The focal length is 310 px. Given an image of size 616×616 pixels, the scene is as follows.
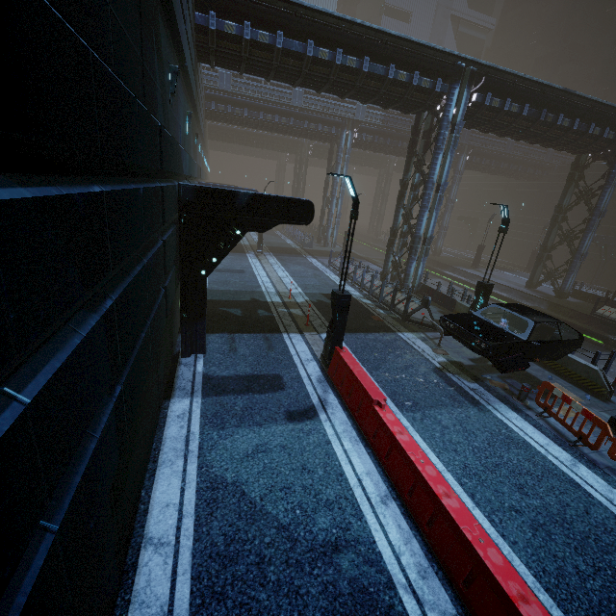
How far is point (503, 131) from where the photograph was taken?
18.9 m

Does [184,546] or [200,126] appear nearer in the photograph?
[184,546]

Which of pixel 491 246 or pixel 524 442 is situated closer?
pixel 524 442

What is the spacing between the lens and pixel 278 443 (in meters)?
6.65

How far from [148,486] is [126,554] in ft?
3.56

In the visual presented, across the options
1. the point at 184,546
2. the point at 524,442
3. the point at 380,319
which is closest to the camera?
the point at 184,546

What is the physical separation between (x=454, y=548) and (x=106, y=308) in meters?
5.64

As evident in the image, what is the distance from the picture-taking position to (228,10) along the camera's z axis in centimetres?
1206

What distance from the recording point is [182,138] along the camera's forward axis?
10773 millimetres

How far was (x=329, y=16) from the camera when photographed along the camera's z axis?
42.2ft

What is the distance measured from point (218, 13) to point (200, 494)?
1651 cm

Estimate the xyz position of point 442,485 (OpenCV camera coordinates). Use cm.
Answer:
(226, 299, 518)

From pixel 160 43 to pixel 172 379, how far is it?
297 inches

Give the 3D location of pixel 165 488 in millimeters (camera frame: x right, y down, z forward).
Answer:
(-2491, 3145, 5367)

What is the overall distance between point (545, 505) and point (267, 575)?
5479 millimetres

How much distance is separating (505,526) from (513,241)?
44.8 m

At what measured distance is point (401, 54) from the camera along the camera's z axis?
46.5ft

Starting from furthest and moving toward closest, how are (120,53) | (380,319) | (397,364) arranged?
(380,319) → (397,364) → (120,53)

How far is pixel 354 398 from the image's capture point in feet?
25.5

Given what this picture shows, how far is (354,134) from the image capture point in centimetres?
2992

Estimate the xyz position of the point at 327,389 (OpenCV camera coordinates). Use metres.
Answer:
(0.56, 2.32, 8.77)

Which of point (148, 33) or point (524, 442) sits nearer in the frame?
point (148, 33)

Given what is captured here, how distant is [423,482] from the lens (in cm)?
534
